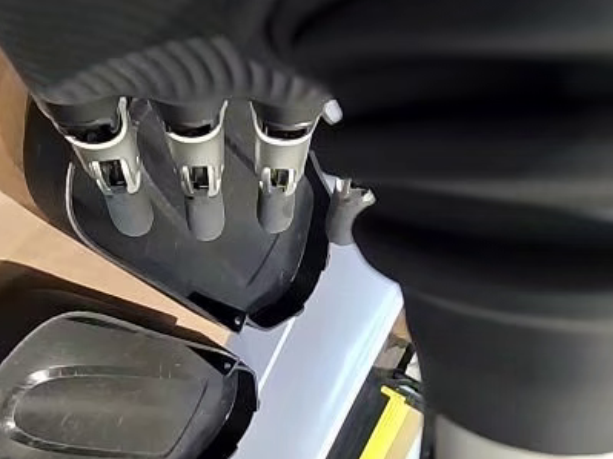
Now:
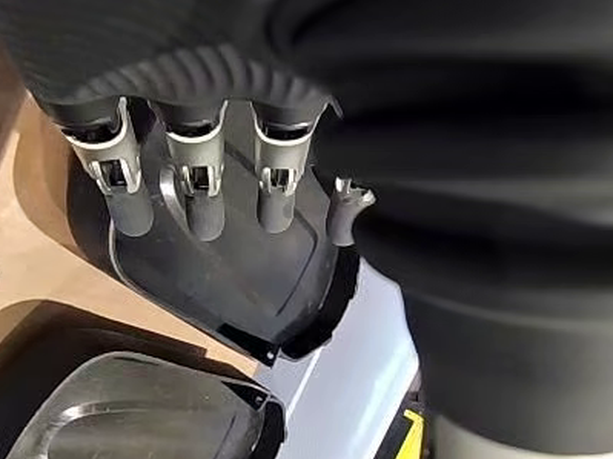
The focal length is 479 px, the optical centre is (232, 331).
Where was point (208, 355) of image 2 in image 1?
[178, 323]
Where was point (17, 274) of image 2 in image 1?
out of view
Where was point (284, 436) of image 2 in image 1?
[257, 405]
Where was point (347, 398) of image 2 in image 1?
[318, 367]
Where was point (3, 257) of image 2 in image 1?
out of view
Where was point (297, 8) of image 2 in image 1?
on the gripper
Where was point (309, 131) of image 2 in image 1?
on the gripper
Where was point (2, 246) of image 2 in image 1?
out of view
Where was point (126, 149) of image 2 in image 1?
on the gripper
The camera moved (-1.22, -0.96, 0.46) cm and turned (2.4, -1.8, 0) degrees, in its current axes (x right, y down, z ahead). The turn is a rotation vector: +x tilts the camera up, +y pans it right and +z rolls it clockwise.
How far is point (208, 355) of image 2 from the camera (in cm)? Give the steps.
Match in image 1: (178, 323)
Lens distortion: small
Corrected for the turn = (178, 323) rotated by (-2.4, 1.8, 0) degrees = (193, 343)
Parallax in x = 193 − 208 = -15 px
Pixels from centre = 193 − 232 = -39 px
Depth = (focal length × move right − pixels from centre × move ahead) ÷ parallax = (479 × (-1.22) − (-39) × 0.46) ÷ (-15) = (-584.38 − (-17.94)) ÷ (-15) = -566.44 ÷ (-15) = 37.8 cm
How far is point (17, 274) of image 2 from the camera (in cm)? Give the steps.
Match in image 1: out of view, so can't triangulate
Depth ≈ 24.1 cm
